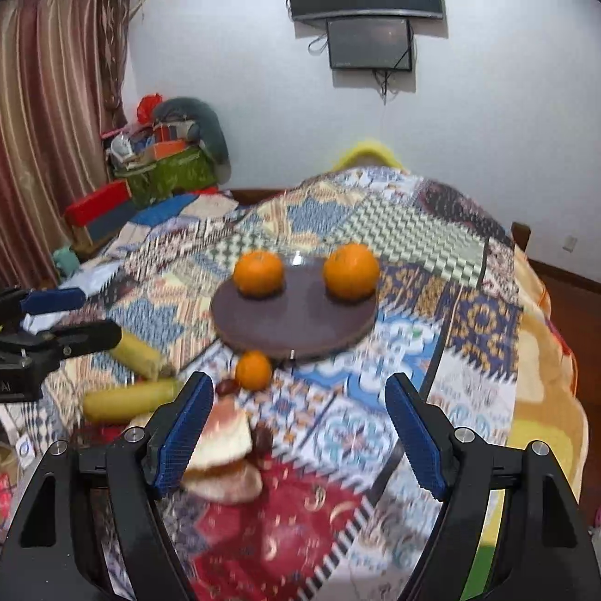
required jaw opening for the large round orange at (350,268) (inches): 2.6
